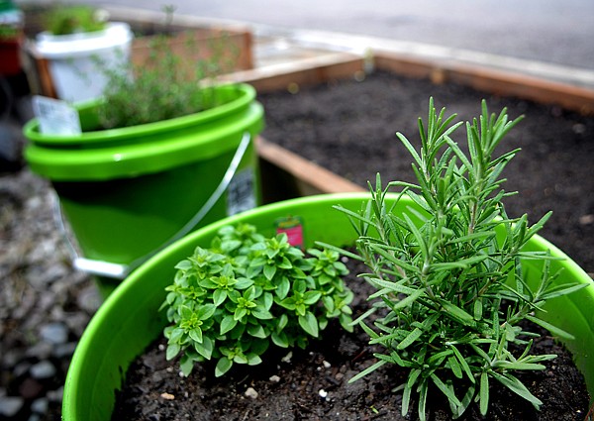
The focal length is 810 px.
Is the breadth of the white plastic plant tag located at (55, 116) smaller than 5 in?
a) No
b) Yes
b
Is the green plastic bucket located at (150, 177)'s width bigger than 6 in?
a) No
b) Yes
b
Whats the length of the green bucket handle
a) 6 in
b) 12 in
c) 3 in
d) 2 in
b
The green bucket rim located at (148, 144): how long?
a) 12 in
b) 8 in
c) 6 in
d) 18 in
a
